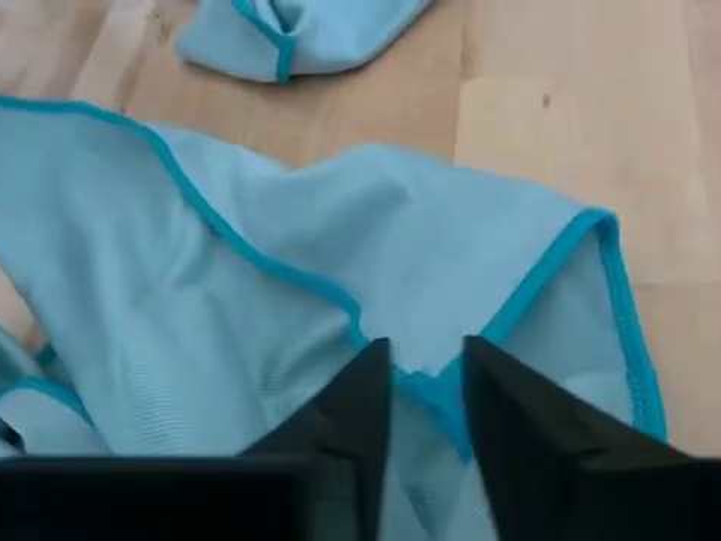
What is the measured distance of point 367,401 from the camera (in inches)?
2.86

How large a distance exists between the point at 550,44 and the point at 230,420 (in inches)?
8.24

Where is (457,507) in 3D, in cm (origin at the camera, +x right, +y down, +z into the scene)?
(3.0, 7.3, 14.9)

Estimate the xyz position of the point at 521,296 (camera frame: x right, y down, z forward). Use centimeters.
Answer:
(5.3, 0.9, 15.6)

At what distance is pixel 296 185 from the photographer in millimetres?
206

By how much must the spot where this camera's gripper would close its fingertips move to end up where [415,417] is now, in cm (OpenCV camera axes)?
(0.5, 3.0, 5.3)

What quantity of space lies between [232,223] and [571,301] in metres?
0.14

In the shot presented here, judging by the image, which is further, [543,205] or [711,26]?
[711,26]

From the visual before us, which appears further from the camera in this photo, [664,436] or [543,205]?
[543,205]

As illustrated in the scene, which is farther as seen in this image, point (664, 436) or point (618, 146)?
point (618, 146)

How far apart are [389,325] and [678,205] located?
0.11 meters

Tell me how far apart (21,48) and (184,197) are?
213 millimetres

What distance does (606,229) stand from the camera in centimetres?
16.9

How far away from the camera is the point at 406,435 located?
0.528ft

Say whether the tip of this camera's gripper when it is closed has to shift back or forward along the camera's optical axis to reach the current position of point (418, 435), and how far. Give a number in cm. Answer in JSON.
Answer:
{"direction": "forward", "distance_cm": 5.1}

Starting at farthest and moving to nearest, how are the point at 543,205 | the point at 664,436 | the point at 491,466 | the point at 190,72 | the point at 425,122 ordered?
the point at 190,72 > the point at 425,122 > the point at 543,205 > the point at 664,436 > the point at 491,466

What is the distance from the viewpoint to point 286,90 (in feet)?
0.82

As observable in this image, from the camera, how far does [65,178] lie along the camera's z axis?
0.858 ft

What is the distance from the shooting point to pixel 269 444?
0.06 meters

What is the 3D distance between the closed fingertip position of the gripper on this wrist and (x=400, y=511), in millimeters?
70

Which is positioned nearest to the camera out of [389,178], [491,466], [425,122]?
[491,466]

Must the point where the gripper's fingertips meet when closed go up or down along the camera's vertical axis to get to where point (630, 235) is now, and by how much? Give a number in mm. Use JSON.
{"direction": "up", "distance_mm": 32}

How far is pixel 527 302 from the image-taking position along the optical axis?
157 mm

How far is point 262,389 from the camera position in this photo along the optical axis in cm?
18.2

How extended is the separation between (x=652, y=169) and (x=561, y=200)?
0.141 ft

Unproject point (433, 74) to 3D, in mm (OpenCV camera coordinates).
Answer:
(34, -92, 228)

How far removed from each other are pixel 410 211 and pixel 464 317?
0.05m
